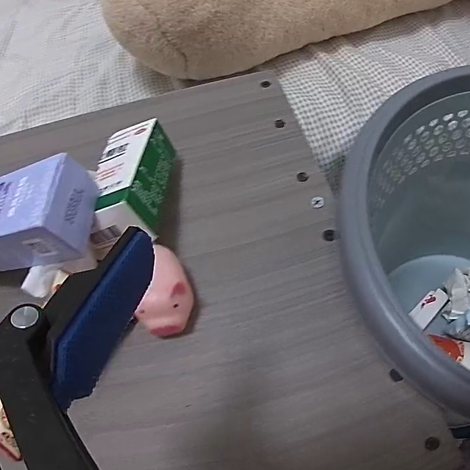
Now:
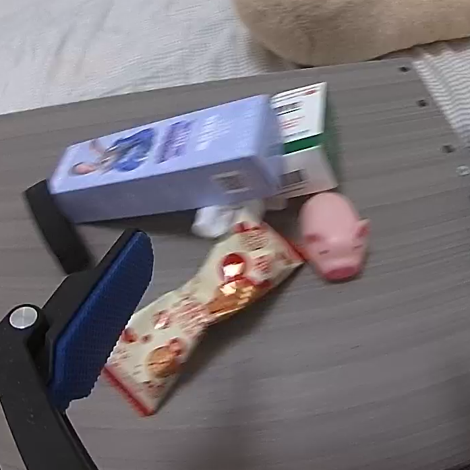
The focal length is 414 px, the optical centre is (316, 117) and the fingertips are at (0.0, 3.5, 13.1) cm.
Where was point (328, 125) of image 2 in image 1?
[147, 171]
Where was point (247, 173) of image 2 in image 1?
[47, 240]
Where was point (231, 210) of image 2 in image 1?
[51, 270]
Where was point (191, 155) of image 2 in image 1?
[4, 221]
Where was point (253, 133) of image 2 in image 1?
[45, 200]
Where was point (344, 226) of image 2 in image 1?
[161, 284]
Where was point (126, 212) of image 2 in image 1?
out of view
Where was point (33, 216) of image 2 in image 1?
out of view
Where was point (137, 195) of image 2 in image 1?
out of view
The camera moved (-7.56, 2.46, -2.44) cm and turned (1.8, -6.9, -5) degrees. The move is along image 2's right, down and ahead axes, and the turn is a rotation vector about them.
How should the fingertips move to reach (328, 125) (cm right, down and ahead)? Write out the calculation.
Match in image 1: (147, 171)
Lens distortion: large, but it has little effect on this depth
Corrected for the turn = (147, 171) rotated by (-1.8, 6.9, 5) degrees = (198, 170)
Shift in x = 198 − 328 = -130 px
Pixels from centre = 198 − 316 = -118 px
Depth = (focal length × move right − pixels from centre × move ahead) / shift = (414 × (-7.56) − (-118) × (-2.44)) / (-130) = (-3129.84 − 287.92) / (-130) = -3417.76 / (-130) = 26.3 cm
Right of the camera = (x − centre x) × depth / focal length = (328 − 316) × 26.3 / 414 = 0.8 cm
Down from the camera = (y − centre y) × depth / focal length = (125 − 117) × 26.3 / 414 = 0.5 cm
Offset = (right, down, depth) − fingertips = (0.8, 0.5, 26.3) − (0.0, 3.5, 13.1) = (0.8, -3.0, 13.2) cm
Between the fingers? no
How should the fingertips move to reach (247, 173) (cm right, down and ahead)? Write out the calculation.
Match in image 1: (47, 240)
Lens distortion: too large to triangulate
Depth ≈ 18.8 cm
Right of the camera = (x − centre x) × depth / focal length = (247 − 316) × 18.8 / 414 = -3.1 cm
Down from the camera = (y − centre y) × depth / focal length = (173 − 117) × 18.8 / 414 = 2.5 cm
Offset = (right, down, depth) − fingertips = (-3.1, 2.5, 18.8) − (0.0, 3.5, 13.1) = (-3.1, -1.0, 5.7) cm
Between the fingers? no
